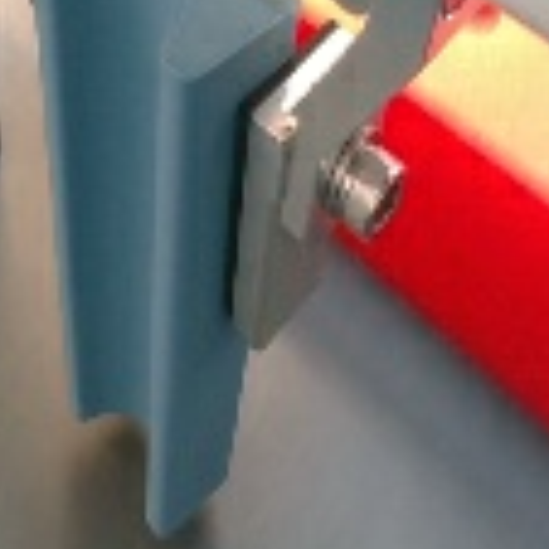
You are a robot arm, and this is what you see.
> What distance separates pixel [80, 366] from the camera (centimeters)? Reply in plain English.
It's 17.2 cm away.
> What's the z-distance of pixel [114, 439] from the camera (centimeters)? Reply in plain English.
I'd estimate 19.6 cm.
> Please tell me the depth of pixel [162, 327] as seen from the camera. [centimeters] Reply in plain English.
The depth is 13.3 cm.
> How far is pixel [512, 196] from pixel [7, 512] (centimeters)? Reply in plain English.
13.8 cm or so.
